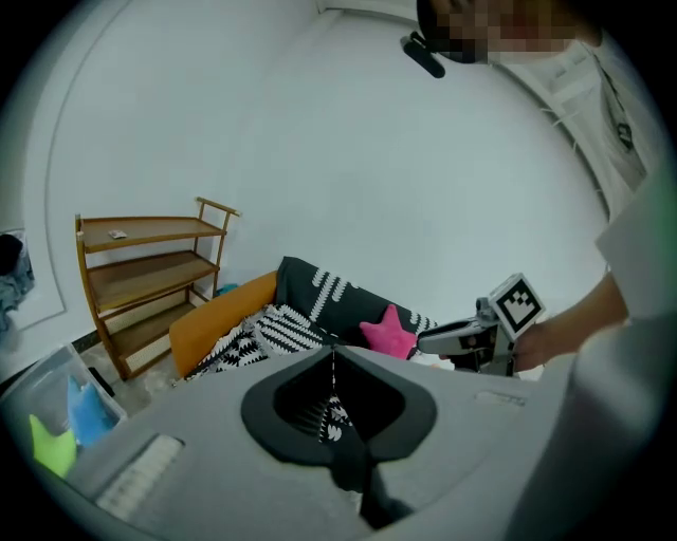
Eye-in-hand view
* **point (318, 232) camera depth:** 886 mm
* **depth of point (315, 193):** 839 mm
* **camera range to point (325, 227):** 875 mm
* **point (318, 216) depth from viewpoint:** 865 mm
* **point (379, 216) depth estimate:** 823 mm
* **point (412, 164) distance from lens:** 734 mm
